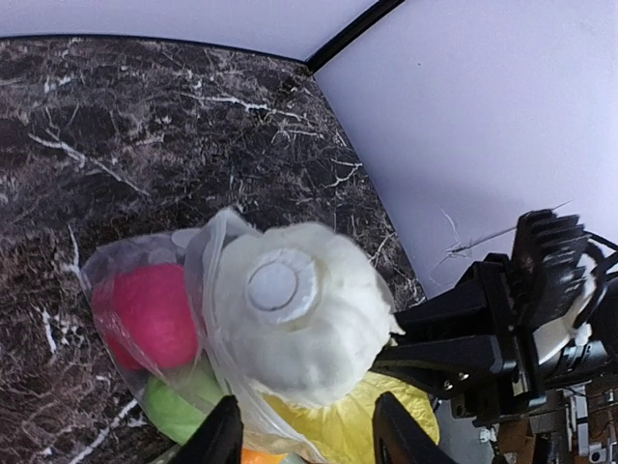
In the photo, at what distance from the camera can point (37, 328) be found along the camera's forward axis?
230mm

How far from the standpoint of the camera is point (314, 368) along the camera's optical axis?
10.7 centimetres

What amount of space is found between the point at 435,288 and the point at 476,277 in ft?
2.180

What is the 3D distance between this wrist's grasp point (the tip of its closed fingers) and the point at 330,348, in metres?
0.022

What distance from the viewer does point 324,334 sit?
0.107m

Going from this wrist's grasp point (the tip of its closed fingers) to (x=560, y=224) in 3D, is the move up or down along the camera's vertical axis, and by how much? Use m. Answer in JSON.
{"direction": "up", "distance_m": 0.057}

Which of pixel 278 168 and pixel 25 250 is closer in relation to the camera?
pixel 25 250

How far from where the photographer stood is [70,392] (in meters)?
0.229

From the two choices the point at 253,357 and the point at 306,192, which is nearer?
the point at 253,357

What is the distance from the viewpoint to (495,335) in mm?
150

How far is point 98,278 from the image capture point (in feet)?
0.936

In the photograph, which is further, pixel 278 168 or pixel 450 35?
pixel 450 35

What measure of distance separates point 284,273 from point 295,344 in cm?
2.6

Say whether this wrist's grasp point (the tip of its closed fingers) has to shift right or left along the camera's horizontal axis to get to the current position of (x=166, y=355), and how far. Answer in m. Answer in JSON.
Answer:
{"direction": "left", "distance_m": 0.092}

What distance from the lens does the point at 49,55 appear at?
0.312 metres

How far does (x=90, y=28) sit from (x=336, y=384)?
0.571m

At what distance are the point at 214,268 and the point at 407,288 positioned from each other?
0.623 meters

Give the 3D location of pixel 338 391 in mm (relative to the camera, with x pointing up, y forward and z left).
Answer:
(-59, 115, -14)

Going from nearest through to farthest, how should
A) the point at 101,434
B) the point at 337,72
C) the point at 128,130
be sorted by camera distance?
1. the point at 101,434
2. the point at 128,130
3. the point at 337,72

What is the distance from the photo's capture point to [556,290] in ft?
0.330

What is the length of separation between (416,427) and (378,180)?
2.577 feet

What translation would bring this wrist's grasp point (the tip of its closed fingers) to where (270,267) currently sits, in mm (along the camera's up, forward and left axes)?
(42, 27, 13)

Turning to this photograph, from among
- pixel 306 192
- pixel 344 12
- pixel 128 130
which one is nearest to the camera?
pixel 128 130

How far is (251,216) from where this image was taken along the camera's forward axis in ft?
1.518

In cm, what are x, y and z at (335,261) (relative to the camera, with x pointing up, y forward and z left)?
(-1.0, 11.8, -1.3)

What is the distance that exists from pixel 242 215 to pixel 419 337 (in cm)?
32.6

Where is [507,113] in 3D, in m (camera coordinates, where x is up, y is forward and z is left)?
(0.255, 0.581, -0.441)
